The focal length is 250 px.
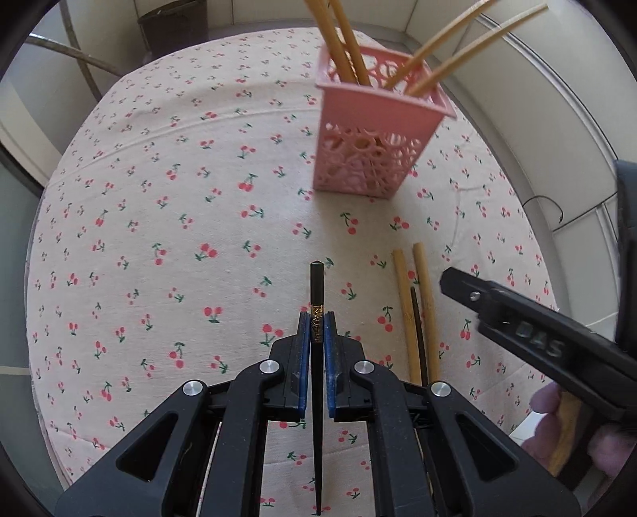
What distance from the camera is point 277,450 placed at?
13.1 cm

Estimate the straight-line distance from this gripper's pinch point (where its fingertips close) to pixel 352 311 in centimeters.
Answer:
4.4

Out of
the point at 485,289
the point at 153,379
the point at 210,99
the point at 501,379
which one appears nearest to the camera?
the point at 485,289

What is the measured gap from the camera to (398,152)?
146mm

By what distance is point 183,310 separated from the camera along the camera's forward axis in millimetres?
152

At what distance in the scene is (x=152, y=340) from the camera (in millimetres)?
142

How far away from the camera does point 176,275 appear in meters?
0.16

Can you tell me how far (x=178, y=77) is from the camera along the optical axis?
0.731 feet

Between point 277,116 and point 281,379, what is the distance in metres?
0.23

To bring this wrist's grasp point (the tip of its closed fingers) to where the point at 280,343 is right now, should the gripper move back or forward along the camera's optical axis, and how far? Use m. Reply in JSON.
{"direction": "back", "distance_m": 0.036}

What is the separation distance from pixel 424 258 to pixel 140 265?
22.5 cm

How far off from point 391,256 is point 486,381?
14.6 cm

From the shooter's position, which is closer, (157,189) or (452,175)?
(157,189)

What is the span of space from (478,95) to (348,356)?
0.98 m

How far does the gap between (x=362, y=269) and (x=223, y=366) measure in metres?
0.12

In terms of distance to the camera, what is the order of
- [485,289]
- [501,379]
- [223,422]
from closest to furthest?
[223,422]
[485,289]
[501,379]

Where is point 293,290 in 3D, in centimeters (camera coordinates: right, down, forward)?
(-1.7, 2.1, 16.7)

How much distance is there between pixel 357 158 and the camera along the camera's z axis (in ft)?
0.50

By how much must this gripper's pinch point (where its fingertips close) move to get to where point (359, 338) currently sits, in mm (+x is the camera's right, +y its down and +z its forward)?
(29, 20, 32)

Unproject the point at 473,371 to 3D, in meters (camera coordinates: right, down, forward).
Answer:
(0.132, 0.095, 0.162)

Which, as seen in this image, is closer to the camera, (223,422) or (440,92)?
(223,422)

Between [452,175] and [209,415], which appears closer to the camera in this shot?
[209,415]

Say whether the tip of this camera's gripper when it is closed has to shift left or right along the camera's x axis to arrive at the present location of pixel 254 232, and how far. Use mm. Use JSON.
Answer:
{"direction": "left", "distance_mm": 47}

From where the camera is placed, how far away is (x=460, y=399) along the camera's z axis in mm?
58

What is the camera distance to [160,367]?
137 mm

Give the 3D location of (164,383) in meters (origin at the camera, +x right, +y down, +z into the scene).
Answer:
(-0.110, 0.088, 0.134)

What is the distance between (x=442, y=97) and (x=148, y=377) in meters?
0.27
